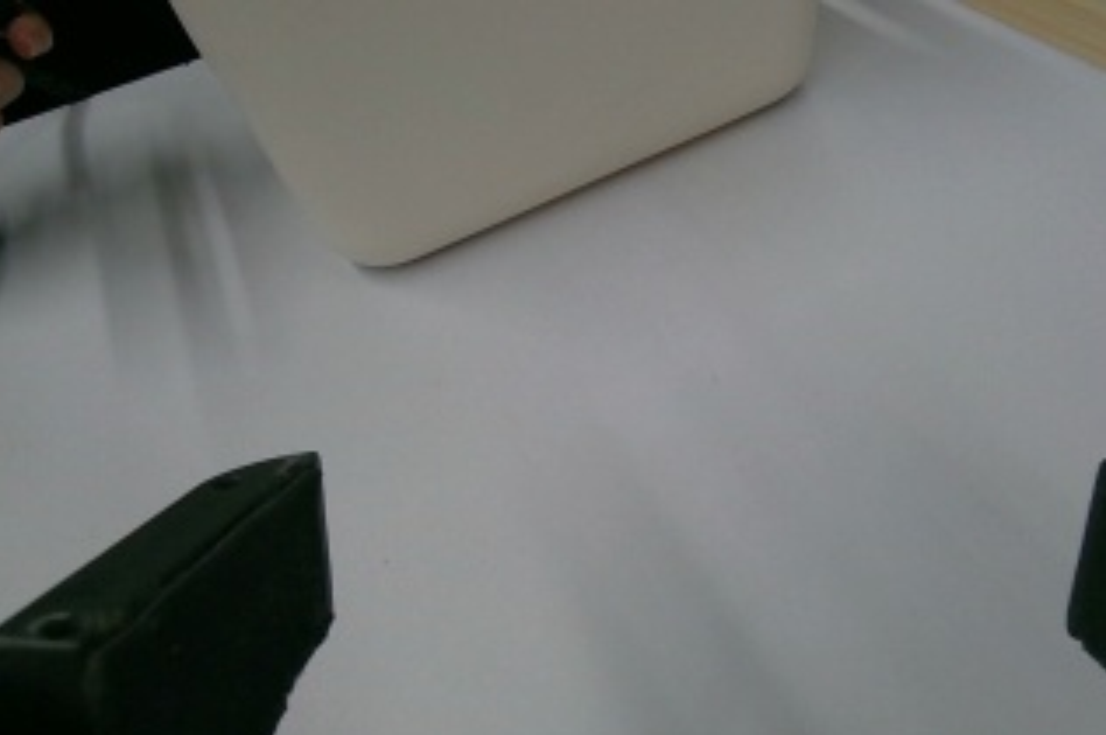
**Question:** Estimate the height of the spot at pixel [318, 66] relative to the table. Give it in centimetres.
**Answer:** 9.4 centimeters

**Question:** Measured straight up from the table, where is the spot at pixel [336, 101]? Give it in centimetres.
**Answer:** 8.1 centimeters

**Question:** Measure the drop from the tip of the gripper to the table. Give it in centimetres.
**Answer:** 11.4 centimeters

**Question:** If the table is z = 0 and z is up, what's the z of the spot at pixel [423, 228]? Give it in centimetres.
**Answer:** 1.9 centimeters

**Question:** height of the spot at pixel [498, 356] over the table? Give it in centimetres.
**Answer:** 0.0 centimeters

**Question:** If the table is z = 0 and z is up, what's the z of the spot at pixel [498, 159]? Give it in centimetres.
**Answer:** 3.7 centimeters

